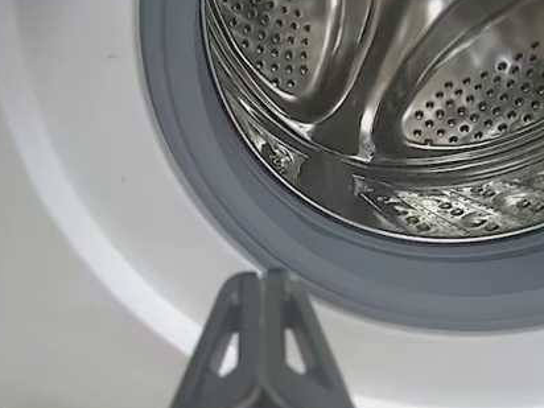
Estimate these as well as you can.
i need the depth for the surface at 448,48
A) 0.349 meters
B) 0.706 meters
B)
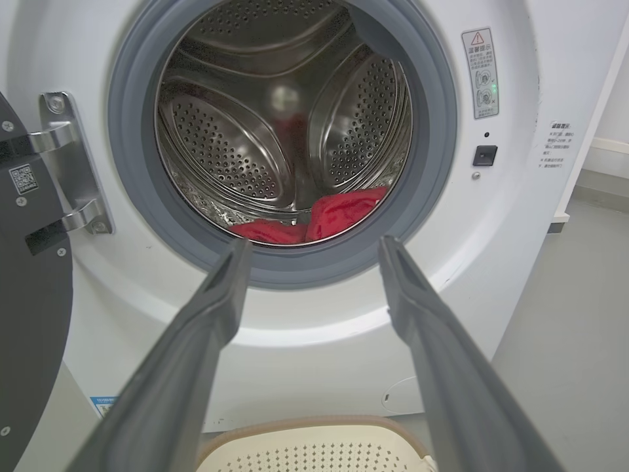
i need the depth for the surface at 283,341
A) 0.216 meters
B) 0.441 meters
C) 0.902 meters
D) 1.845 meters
B)
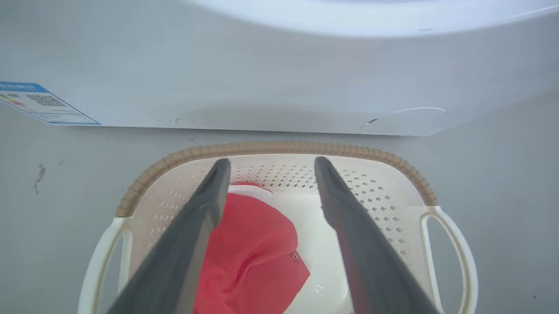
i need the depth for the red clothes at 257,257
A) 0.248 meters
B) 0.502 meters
A)
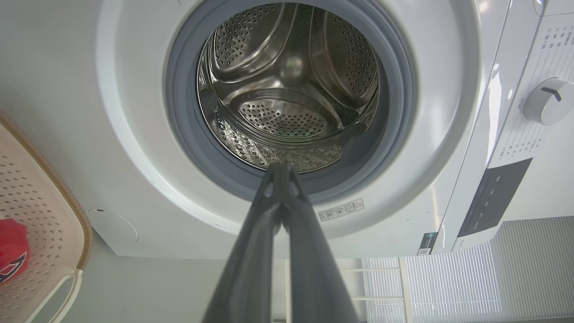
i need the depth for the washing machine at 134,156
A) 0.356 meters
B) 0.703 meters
A)
